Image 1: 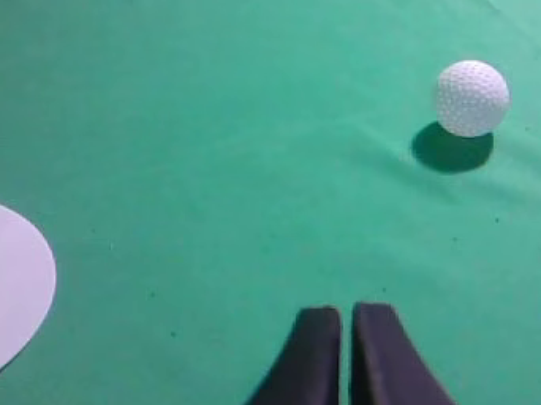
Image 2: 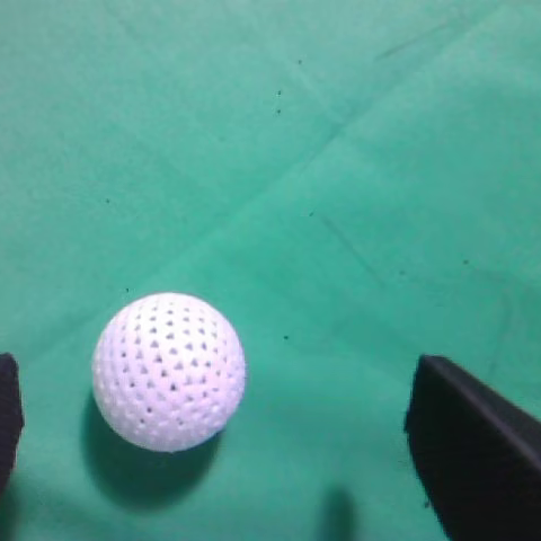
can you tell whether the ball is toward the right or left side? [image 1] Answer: right
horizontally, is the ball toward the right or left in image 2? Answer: left
